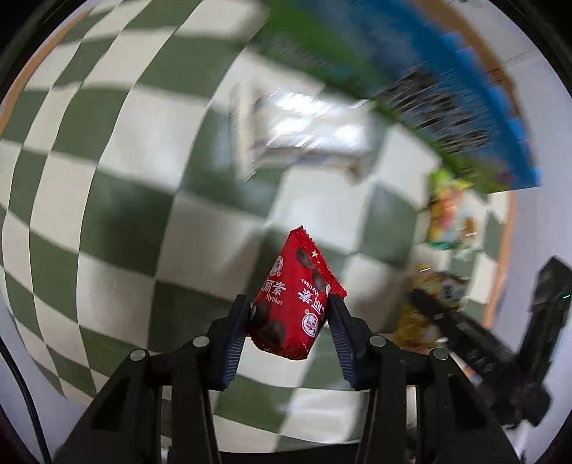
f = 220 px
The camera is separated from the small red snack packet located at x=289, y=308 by 9.9 centimeters.
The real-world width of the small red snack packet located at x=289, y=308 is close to 3.4 centimeters.
